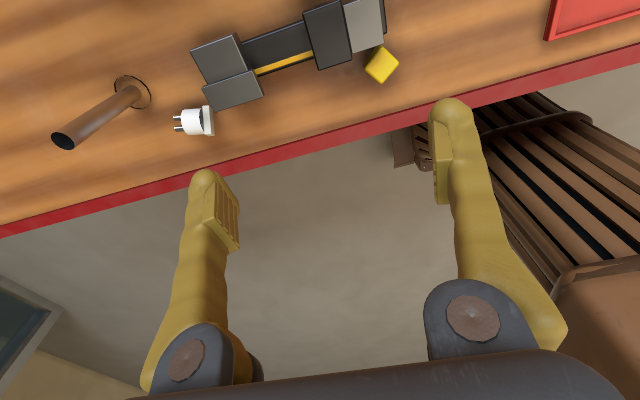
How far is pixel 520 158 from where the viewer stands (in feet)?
1.74

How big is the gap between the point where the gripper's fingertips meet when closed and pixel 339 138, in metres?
0.20

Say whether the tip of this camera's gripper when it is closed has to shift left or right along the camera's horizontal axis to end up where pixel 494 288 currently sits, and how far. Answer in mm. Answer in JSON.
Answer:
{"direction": "right", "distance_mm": 35}

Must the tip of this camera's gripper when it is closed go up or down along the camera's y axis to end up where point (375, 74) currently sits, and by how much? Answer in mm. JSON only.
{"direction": "up", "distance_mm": 106}

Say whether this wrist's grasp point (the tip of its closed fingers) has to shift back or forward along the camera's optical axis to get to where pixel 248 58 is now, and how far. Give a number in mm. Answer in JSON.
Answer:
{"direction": "forward", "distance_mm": 129}

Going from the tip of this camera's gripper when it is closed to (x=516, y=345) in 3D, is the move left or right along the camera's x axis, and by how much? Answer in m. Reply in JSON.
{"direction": "right", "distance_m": 0.033}

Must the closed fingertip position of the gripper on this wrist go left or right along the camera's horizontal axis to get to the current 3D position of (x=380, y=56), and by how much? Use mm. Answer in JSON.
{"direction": "right", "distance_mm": 57}

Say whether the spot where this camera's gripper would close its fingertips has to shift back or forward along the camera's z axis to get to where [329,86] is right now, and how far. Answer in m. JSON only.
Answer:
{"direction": "forward", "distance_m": 0.158}

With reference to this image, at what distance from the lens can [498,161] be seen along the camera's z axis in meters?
0.56

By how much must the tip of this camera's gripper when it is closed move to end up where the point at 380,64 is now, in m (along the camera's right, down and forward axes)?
(0.058, -0.113, 0.128)

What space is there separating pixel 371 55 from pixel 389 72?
0.96 inches

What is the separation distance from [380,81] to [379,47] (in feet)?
0.10

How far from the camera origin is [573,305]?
13.06 inches

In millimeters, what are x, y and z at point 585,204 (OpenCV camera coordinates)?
(437, 7, 439)

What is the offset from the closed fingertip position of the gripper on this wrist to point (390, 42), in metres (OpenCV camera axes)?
(0.069, -0.137, 0.132)

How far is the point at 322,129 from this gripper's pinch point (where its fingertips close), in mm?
202

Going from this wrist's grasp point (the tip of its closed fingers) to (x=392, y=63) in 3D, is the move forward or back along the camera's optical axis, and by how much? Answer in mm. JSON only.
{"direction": "forward", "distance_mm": 128}

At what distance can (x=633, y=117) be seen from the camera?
47.37 inches

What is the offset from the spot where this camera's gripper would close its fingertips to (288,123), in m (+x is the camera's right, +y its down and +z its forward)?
(-0.039, -0.072, 0.185)

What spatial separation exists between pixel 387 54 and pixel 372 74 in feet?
0.07
